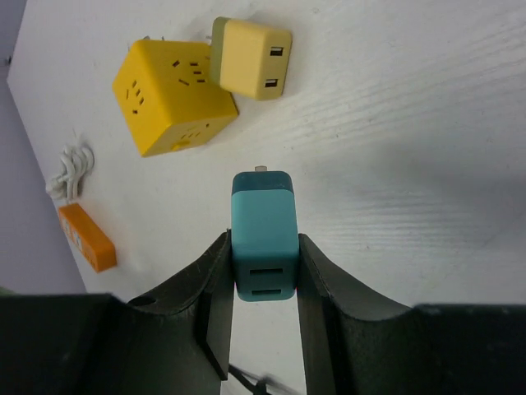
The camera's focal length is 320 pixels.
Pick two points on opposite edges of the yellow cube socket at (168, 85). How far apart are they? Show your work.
Actual size ≈ 8.2 cm
Opposite edges: (149, 39), (194, 146)
Size in the image = sqrt((194 - 149)^2 + (146 - 39)^2) = 116 px
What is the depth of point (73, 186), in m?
0.528
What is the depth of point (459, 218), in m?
0.157
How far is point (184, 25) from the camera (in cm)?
25.3
